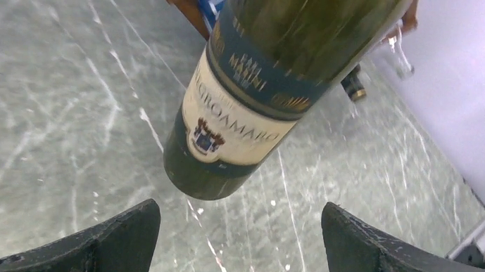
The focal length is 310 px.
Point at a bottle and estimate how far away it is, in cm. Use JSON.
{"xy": [286, 46], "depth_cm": 13.0}
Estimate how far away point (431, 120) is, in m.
0.753
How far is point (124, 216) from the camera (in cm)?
11.6
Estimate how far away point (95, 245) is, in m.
0.087
